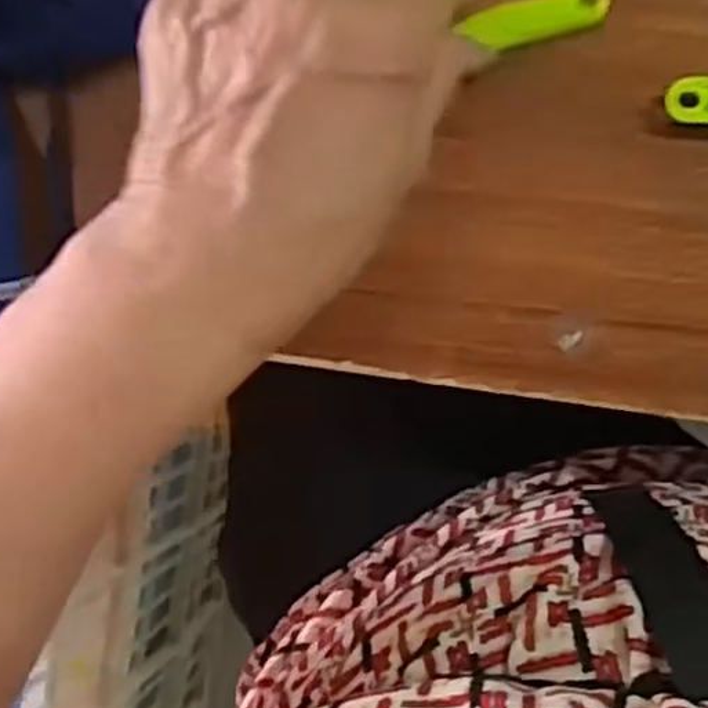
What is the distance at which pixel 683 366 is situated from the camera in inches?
12.35

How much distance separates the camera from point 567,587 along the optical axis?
297mm

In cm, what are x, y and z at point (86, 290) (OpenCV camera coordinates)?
(-6.8, -1.6, 26.4)

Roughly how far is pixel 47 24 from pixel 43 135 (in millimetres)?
37

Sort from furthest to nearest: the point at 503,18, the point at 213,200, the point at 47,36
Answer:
1. the point at 47,36
2. the point at 503,18
3. the point at 213,200

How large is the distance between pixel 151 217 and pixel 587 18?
0.161m

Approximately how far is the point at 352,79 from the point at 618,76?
110 mm

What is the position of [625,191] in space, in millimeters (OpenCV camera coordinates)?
(92, -55, 312)

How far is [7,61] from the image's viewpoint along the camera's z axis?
349 mm

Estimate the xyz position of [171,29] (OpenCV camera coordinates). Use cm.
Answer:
(-4.7, -8.7, 27.0)

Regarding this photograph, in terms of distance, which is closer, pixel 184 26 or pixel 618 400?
pixel 184 26

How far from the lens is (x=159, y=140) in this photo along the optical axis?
27.0cm

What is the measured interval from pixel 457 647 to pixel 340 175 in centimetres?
15.0

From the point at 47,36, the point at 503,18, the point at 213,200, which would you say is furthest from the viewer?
the point at 47,36

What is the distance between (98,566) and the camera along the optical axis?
772mm

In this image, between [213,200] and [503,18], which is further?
[503,18]

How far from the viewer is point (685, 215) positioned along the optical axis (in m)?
0.309

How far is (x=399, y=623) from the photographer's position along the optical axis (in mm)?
320

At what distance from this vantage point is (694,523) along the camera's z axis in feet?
1.060

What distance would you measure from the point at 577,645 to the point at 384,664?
67 mm

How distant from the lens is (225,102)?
0.846 feet

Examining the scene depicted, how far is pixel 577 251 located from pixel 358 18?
11.1cm
